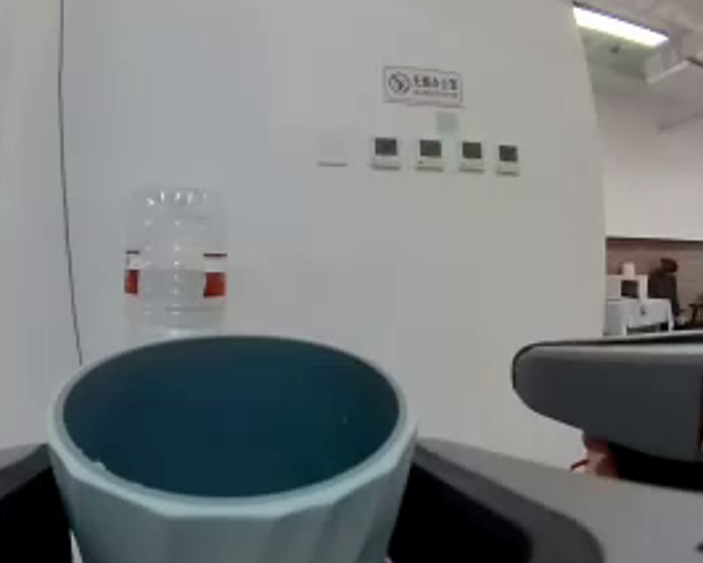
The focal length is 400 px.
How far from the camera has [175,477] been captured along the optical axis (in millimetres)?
112

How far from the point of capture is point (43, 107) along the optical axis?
2.864ft

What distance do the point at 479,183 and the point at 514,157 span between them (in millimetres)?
165

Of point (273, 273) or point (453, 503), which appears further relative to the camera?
point (273, 273)

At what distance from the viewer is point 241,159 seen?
3.475ft

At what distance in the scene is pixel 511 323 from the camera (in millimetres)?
1315

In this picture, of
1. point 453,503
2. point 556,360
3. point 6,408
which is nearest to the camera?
point 453,503

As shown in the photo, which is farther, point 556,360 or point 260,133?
point 260,133

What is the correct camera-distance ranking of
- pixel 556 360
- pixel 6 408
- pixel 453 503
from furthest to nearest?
pixel 6 408 > pixel 556 360 > pixel 453 503

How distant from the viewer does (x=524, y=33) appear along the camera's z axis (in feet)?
4.246

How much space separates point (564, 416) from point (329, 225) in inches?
40.38

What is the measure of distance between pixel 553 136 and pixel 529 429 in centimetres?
98.1

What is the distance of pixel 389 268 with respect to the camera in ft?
3.922

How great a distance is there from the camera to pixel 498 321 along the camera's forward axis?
130.1cm

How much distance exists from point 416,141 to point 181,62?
2.460 ft

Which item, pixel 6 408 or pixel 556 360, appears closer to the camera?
pixel 556 360

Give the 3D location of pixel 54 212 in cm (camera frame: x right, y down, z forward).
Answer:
(-83.3, -18.8, 90.8)

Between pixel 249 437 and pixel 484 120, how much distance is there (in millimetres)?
1350

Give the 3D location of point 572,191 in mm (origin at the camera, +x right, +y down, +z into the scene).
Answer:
(774, -291, 1359)

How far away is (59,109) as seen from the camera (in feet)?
2.922

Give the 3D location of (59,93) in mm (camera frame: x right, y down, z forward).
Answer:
(-842, -565, 887)

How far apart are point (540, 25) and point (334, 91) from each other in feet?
2.856

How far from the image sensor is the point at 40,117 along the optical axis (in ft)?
2.866
